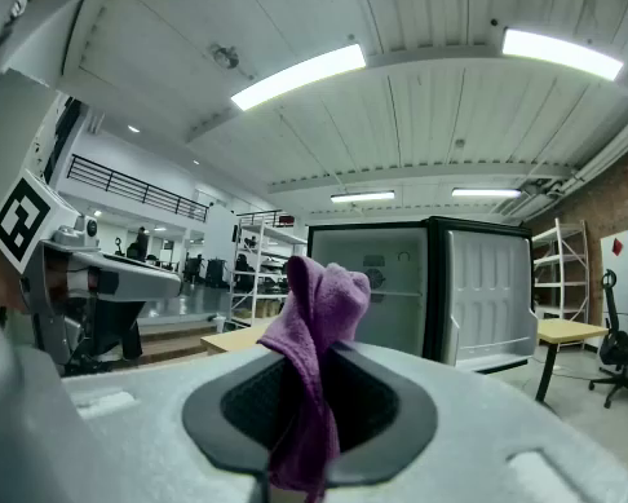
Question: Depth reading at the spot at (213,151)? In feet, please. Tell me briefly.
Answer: The estimated depth of the spot at (213,151) from the camera is 8.7 feet.

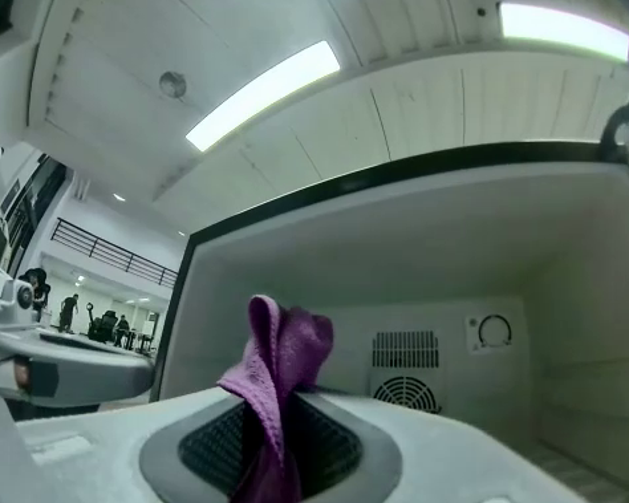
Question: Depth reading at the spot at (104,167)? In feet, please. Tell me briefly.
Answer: The estimated depth of the spot at (104,167) from the camera is 5.3 feet.

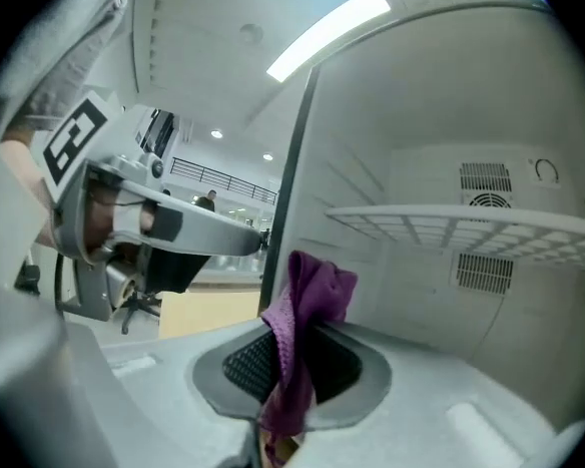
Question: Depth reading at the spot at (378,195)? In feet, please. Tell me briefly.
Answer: The estimated depth of the spot at (378,195) from the camera is 0.7 feet.

